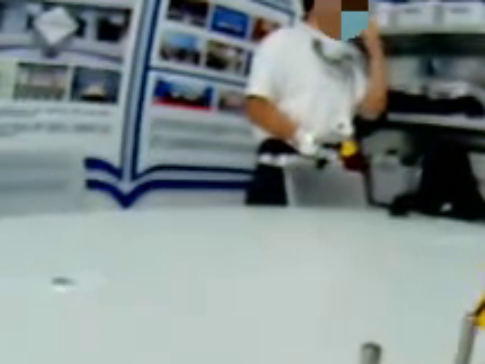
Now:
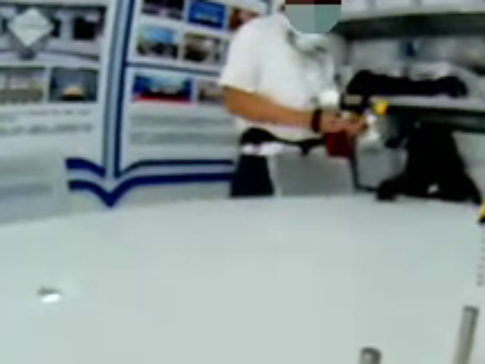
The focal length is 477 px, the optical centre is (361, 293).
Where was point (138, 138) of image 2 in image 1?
[156, 142]
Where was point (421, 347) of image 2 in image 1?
[421, 348]
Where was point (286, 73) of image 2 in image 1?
[310, 83]
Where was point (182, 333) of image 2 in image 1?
[192, 327]
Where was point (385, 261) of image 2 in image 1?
[393, 272]
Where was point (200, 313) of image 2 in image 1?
[210, 309]
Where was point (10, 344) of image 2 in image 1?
[23, 326]
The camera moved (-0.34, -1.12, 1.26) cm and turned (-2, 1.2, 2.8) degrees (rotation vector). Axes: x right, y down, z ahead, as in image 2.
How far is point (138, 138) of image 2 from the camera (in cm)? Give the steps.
In image 1: (156, 142)
Lens distortion: too large to triangulate
Depth ≈ 218.6 cm
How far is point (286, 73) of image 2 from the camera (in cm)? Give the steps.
In image 1: (310, 83)
Lens distortion: too large to triangulate
Depth ≈ 153.6 cm
